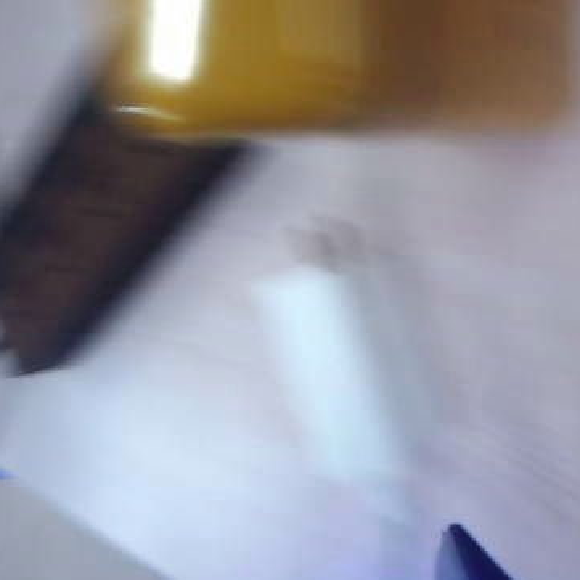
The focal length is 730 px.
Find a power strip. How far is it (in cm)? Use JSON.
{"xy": [92, 248], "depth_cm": 32.0}
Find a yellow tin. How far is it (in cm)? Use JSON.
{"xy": [347, 0], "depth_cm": 12.2}
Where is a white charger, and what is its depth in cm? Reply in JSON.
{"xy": [323, 376], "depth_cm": 28.8}
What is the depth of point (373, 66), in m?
0.130
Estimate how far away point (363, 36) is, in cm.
12.7
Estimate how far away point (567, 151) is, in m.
0.221
